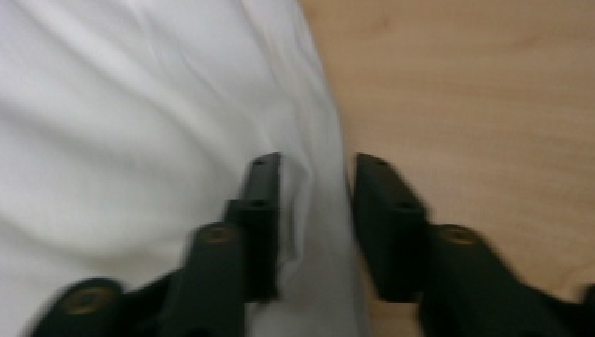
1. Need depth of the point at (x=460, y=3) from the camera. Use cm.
16.4 cm
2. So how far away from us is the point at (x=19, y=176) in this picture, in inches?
5.6 in
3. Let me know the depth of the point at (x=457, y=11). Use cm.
16.2 cm
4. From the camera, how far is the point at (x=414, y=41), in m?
0.155 m
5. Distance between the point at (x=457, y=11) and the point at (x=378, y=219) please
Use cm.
12.9 cm
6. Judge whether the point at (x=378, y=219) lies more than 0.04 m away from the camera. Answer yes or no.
Yes
